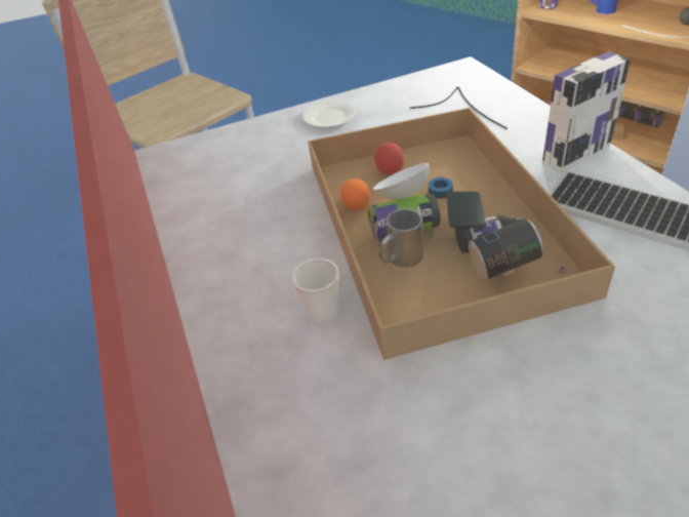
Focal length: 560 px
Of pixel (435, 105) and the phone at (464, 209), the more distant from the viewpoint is pixel (435, 105).
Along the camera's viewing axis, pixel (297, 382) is 0.879 m out.
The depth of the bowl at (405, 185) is 1.048 m.
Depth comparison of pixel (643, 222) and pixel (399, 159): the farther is pixel (399, 159).
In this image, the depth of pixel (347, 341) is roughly 0.929 m.
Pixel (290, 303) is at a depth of 1.010 m.
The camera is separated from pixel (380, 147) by 1.242 m.
